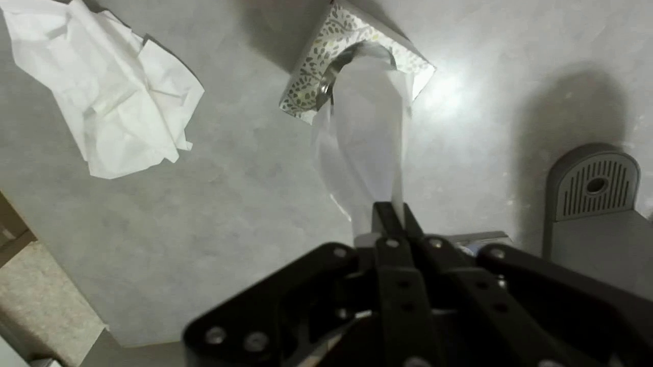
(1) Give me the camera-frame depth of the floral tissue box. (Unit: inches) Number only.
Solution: 12.7
